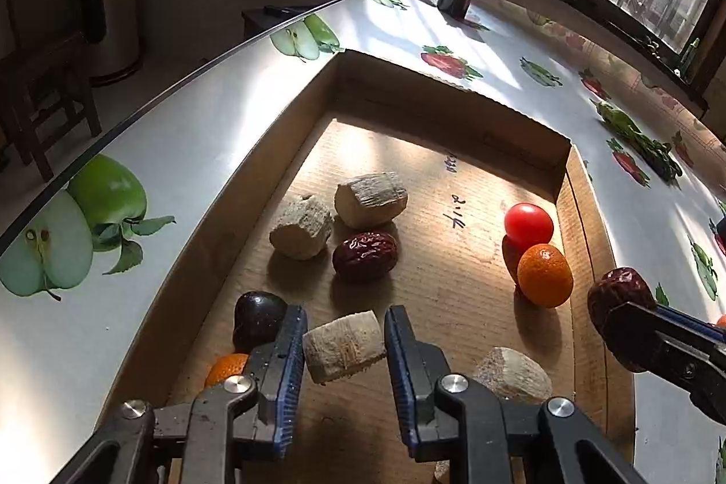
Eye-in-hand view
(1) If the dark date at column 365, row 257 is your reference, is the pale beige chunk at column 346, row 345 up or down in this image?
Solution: Down.
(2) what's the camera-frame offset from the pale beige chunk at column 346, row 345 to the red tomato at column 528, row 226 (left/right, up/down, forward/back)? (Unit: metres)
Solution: 0.11 metres to the right, 0.04 metres up, 0.08 metres forward.
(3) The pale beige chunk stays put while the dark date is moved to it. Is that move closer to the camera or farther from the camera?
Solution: Closer.
